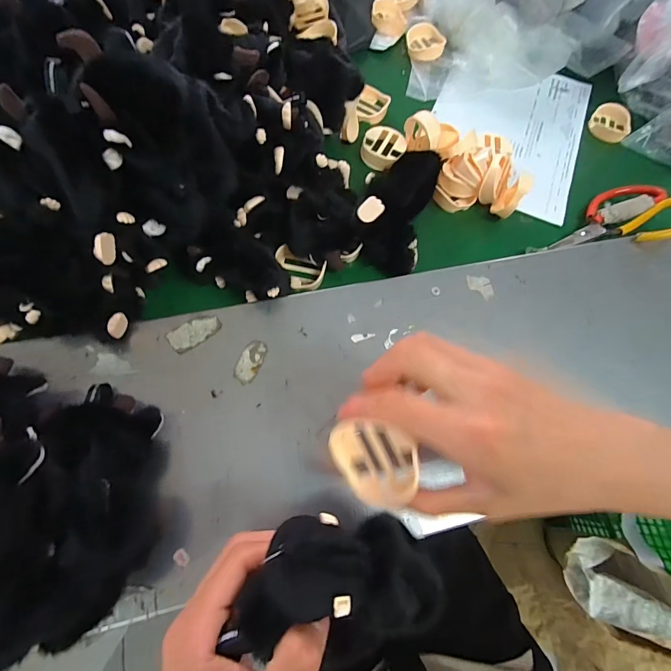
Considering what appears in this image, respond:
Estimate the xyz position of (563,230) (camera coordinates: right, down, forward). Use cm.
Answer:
(28.4, -13.1, 46.2)

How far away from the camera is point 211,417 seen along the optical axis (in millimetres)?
326

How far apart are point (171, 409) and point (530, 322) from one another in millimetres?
360

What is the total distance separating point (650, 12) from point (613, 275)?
365mm

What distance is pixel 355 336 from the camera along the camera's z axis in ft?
1.201

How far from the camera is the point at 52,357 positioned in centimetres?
33.6

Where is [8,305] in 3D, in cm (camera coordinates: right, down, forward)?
(-28.2, -2.6, 32.1)

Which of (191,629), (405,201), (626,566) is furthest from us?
(626,566)

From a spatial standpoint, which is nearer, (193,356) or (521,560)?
(193,356)

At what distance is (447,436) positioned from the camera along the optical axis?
0.192 meters

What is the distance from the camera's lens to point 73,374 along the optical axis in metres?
0.332

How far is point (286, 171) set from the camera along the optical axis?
39.1 centimetres

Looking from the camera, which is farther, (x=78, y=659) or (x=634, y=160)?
(x=634, y=160)

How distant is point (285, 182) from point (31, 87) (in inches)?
8.62

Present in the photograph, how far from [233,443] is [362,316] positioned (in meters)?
0.170

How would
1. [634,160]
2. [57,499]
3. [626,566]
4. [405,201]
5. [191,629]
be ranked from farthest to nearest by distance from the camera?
[626,566] > [634,160] > [405,201] > [57,499] > [191,629]

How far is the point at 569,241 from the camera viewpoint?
0.447 meters

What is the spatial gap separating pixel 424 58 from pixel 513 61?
0.127 metres

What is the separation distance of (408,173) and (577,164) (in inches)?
11.16

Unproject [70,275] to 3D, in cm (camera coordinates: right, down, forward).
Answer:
(-22.8, -5.2, 32.0)

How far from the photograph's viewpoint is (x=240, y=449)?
0.319 metres

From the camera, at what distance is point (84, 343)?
0.340 meters
